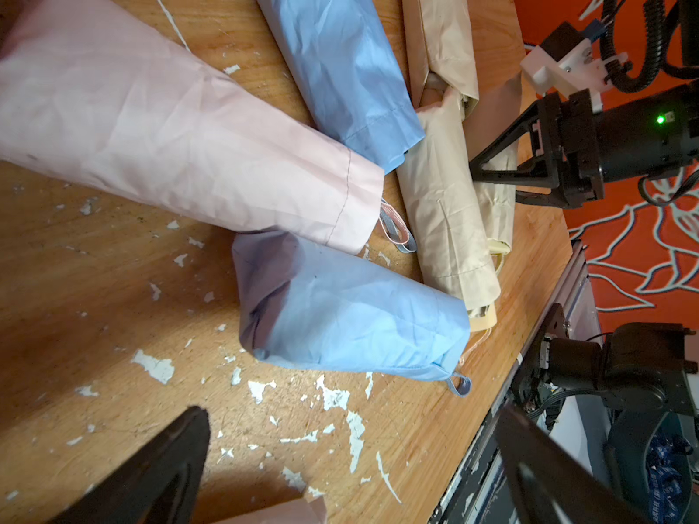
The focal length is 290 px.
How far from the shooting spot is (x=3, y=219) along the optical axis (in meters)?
0.114

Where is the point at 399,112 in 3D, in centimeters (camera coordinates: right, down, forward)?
(3.4, -9.4, 19.4)

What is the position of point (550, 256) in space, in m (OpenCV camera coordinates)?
(0.331, -0.008, 0.482)

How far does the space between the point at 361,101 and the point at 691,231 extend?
658mm

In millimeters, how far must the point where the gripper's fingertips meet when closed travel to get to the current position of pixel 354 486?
151

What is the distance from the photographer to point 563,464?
7.0 centimetres

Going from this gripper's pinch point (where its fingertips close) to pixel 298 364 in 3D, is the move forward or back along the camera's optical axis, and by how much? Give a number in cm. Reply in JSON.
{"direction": "forward", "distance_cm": 4.1}

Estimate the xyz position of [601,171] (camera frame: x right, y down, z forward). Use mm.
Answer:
(206, -69, 236)

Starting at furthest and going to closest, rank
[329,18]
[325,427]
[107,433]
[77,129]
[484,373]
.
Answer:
[484,373], [325,427], [329,18], [107,433], [77,129]

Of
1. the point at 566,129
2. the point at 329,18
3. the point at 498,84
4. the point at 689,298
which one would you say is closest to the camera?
the point at 329,18

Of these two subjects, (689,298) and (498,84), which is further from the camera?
(689,298)

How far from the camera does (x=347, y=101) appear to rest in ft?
0.577

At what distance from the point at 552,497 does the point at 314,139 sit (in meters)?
0.158

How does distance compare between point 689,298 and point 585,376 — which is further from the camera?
point 689,298

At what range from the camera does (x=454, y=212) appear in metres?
0.232

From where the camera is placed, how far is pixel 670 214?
502mm

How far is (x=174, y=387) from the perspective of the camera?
5.78 inches

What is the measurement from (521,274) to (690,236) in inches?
14.14

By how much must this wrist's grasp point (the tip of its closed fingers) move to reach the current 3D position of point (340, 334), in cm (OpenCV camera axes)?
(-0.5, -1.5, 4.8)

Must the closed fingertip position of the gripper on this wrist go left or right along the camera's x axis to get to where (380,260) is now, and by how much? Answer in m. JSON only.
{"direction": "right", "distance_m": 0.025}

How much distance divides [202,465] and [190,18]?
0.663 ft

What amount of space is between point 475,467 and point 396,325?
240 millimetres

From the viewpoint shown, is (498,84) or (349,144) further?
(498,84)

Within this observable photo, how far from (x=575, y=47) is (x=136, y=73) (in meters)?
0.356

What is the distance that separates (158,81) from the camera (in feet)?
0.356

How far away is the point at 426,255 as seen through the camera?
0.813 ft

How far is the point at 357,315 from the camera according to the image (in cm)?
15.0
